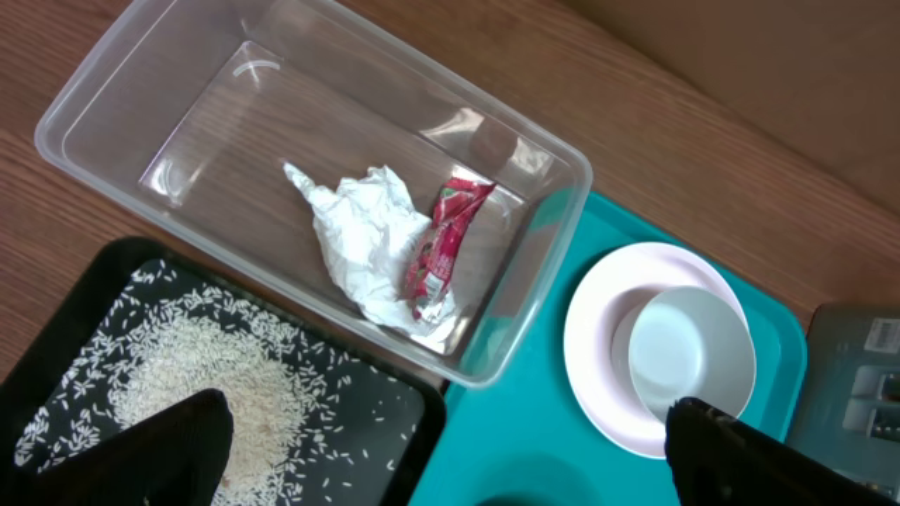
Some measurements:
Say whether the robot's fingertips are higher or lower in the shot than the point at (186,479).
higher
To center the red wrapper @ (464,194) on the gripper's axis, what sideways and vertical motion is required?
1.2 centimeters to the right; 5.5 centimeters down
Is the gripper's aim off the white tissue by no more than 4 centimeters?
no
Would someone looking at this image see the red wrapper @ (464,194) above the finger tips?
yes
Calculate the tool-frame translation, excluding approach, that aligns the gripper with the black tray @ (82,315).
26.6 centimeters to the left; 11.0 centimeters down
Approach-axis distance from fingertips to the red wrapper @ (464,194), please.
30.8 centimeters
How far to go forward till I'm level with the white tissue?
25.0 centimeters
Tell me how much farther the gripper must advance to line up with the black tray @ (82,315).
20.2 centimeters
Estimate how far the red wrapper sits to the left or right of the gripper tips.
1.2 centimeters to the right
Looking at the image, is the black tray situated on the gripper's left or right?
left
